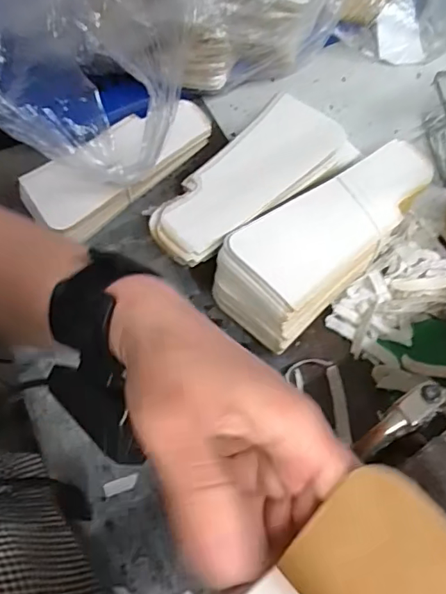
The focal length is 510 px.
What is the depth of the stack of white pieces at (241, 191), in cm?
42.8
